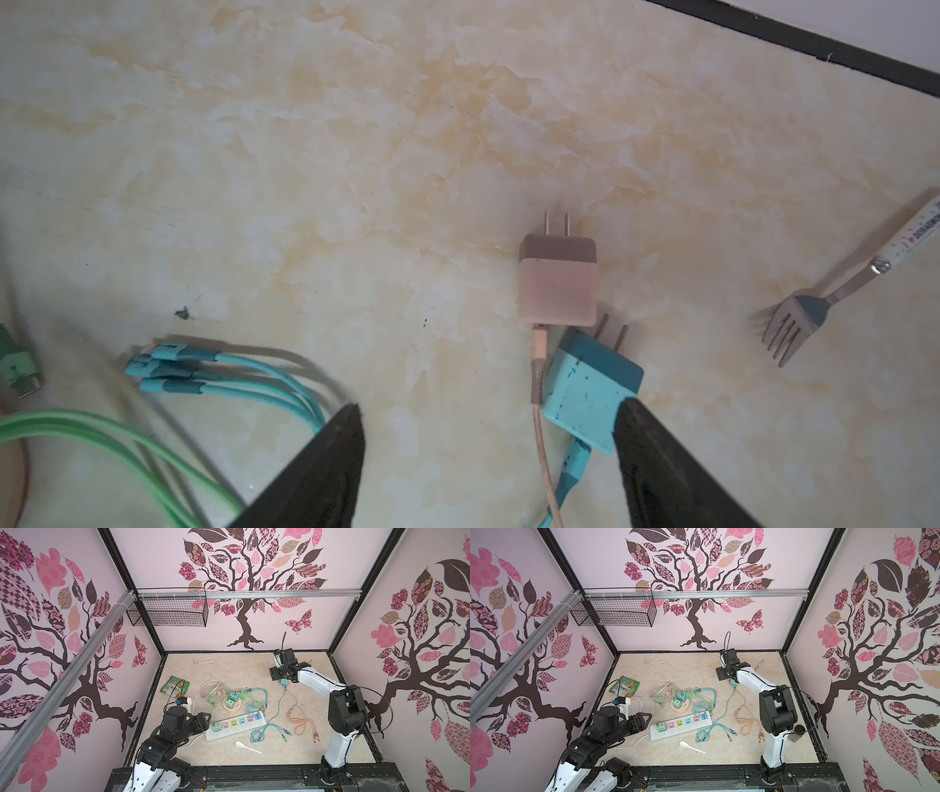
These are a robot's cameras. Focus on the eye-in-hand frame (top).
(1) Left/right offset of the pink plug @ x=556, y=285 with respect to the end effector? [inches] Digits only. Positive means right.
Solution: +1.5
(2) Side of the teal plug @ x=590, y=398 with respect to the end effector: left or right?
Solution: right
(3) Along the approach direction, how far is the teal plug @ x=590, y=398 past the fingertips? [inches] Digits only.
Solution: 2.3
